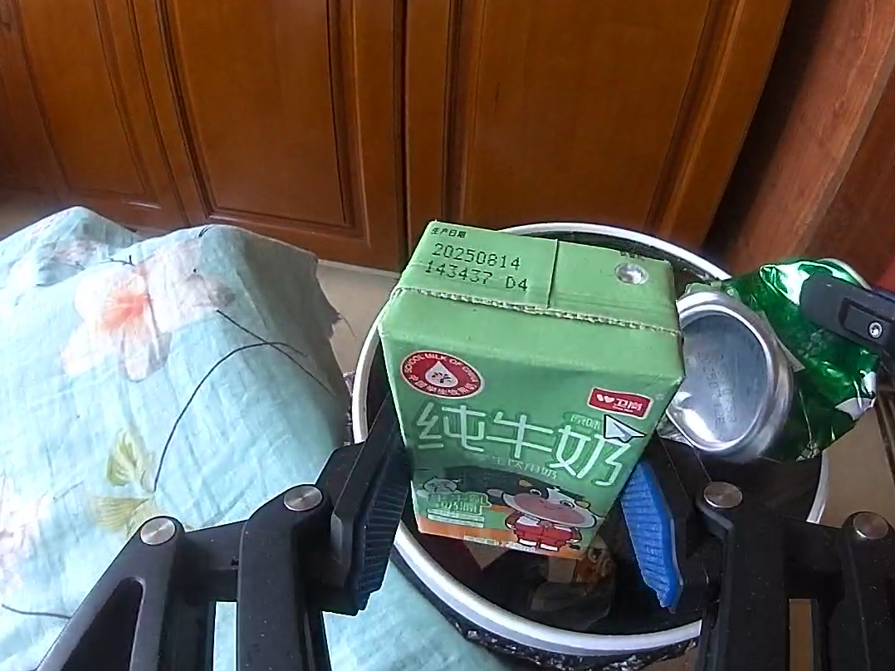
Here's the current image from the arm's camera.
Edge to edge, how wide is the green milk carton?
4.6 cm
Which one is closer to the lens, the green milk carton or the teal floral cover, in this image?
The green milk carton
